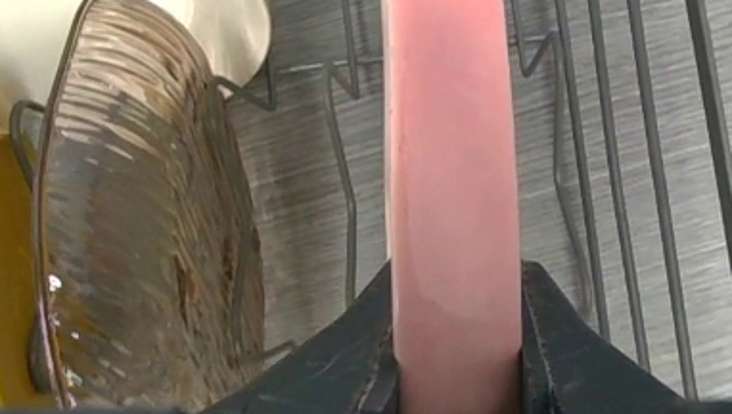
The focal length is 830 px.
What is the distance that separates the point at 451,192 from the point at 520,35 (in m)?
0.22

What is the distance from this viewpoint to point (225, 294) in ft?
0.75

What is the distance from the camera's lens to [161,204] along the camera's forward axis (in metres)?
0.20

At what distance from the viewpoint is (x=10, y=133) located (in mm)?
235

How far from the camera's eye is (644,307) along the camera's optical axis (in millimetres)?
299

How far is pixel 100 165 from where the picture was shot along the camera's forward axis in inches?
7.25

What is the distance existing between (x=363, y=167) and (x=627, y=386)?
0.778 ft

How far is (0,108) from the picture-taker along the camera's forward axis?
0.796 feet

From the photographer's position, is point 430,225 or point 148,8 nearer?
point 430,225

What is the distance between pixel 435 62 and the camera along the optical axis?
0.342 ft

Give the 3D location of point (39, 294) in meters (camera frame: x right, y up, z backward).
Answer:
(-0.061, -0.016, -0.166)

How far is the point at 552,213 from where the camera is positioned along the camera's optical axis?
0.31 m

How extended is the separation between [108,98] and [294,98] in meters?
0.13

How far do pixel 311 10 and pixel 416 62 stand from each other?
8.89 inches

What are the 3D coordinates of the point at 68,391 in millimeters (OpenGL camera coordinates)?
(-56, -35, -169)

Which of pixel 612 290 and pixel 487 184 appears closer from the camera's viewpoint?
pixel 487 184

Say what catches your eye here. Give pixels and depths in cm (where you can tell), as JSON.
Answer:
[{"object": "ribbed clear dish", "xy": [144, 211]}, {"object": "large plate", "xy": [441, 60], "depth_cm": 10.4}]
